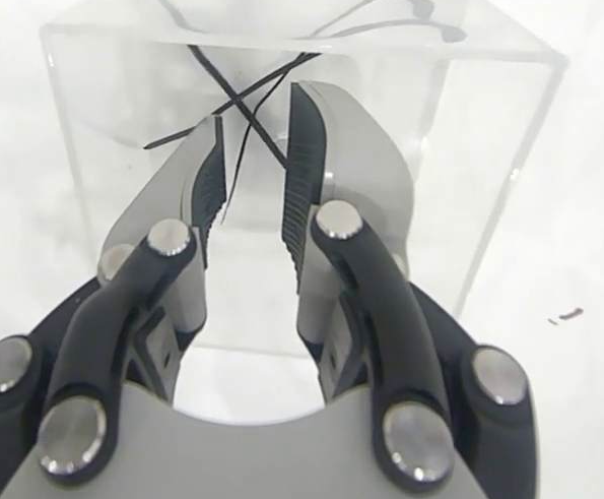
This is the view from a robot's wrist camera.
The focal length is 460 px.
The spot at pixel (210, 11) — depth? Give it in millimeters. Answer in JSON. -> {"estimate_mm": 105}
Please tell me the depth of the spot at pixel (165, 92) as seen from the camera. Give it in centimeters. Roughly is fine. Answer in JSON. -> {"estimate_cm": 12}
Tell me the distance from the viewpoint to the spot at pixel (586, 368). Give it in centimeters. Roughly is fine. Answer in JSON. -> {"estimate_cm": 21}
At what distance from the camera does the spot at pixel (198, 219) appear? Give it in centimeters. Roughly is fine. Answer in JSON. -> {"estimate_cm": 9}
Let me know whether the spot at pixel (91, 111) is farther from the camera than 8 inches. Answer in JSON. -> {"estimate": false}
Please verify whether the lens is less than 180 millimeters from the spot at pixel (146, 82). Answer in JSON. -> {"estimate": true}
